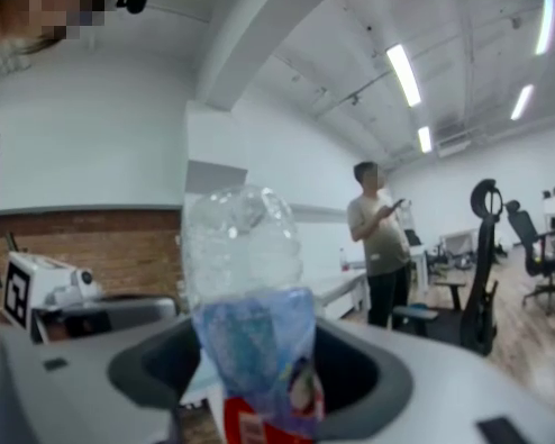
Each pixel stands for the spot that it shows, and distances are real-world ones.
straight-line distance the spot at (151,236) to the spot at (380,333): 1169 mm
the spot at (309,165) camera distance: 2082 mm
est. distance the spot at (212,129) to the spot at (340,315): 2513 mm
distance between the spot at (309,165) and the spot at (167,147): 1597 mm
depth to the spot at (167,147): 973 mm
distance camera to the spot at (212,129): 994 mm
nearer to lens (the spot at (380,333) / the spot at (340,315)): the spot at (380,333)
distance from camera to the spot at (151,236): 883 mm
